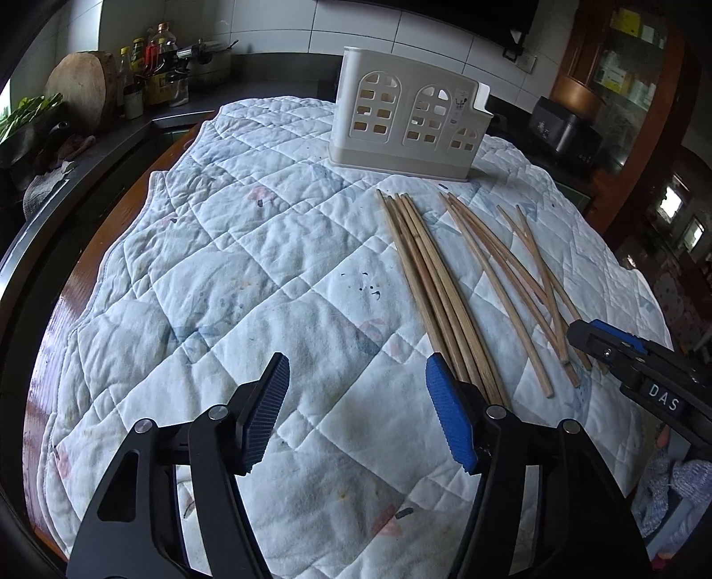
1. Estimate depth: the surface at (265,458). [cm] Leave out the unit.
11.0
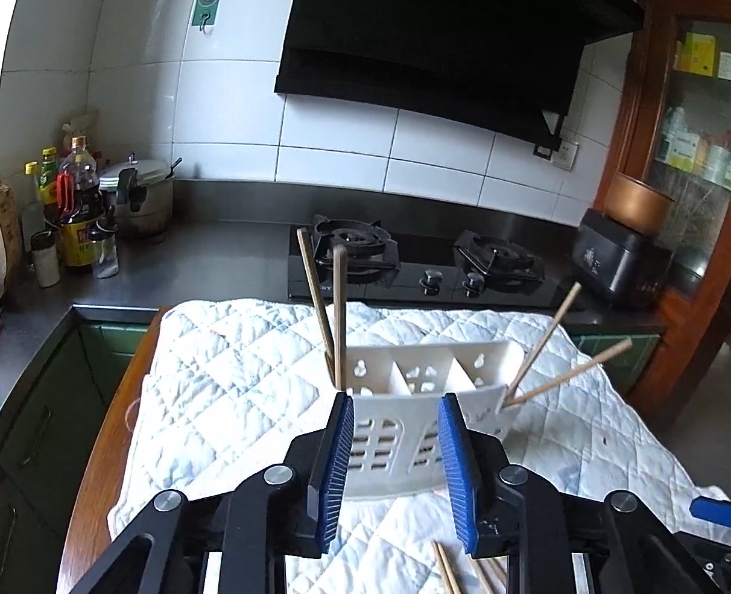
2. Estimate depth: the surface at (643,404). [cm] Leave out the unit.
96.9
